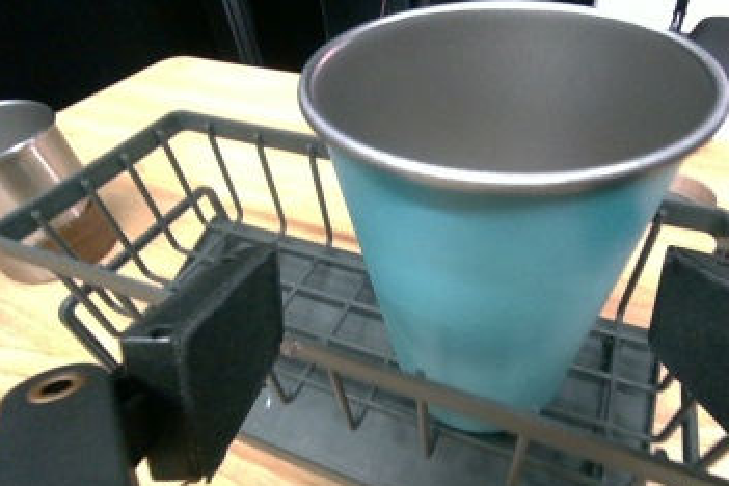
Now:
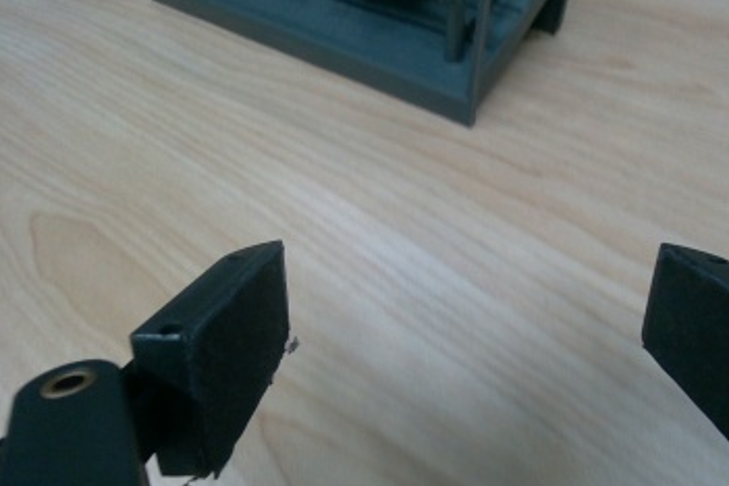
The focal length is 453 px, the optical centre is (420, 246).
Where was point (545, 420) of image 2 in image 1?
out of view
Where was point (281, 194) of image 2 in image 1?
out of view
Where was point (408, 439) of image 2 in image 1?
out of view
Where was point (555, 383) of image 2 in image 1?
out of view
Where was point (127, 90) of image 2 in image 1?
out of view
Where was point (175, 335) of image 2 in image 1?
on the gripper
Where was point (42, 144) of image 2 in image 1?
out of view
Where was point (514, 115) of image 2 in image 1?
out of view
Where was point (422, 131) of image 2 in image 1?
out of view
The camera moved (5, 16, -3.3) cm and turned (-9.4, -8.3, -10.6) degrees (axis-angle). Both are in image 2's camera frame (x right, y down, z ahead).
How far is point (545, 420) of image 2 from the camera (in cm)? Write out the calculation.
In image 1: out of view, so can't triangulate
Depth ≈ 12.2 cm
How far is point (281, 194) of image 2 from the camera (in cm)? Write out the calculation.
In image 1: out of view, so can't triangulate
Depth ≈ 17.5 cm
